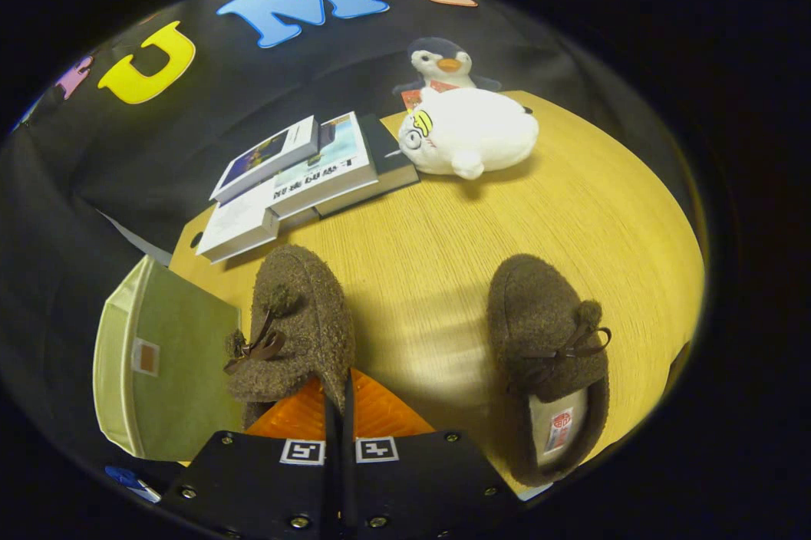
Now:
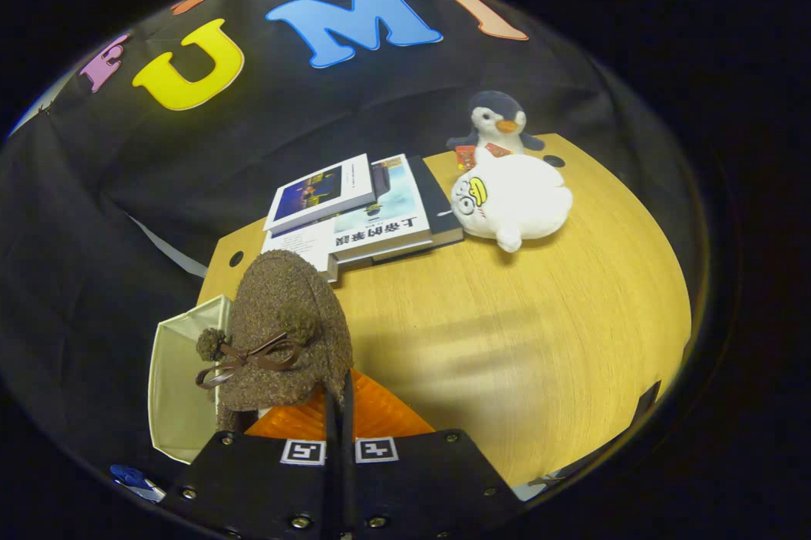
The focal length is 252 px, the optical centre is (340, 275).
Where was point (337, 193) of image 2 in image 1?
[279, 151]
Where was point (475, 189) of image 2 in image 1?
[419, 120]
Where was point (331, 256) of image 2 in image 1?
[269, 211]
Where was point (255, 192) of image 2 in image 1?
[214, 173]
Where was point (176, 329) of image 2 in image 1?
[120, 305]
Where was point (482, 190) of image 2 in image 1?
[427, 120]
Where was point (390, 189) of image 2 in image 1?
[334, 140]
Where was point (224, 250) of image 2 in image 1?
[187, 234]
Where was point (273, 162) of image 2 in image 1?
[228, 141]
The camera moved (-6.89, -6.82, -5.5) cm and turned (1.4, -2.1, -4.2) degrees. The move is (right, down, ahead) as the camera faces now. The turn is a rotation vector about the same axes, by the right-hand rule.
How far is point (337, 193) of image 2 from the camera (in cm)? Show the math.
Same point in image 1: (279, 151)
Lens distortion: too large to triangulate
Depth by eye: about 44.1 cm
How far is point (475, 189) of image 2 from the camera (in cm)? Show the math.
Same point in image 1: (419, 120)
Lens distortion: too large to triangulate
Depth by eye: about 31.0 cm
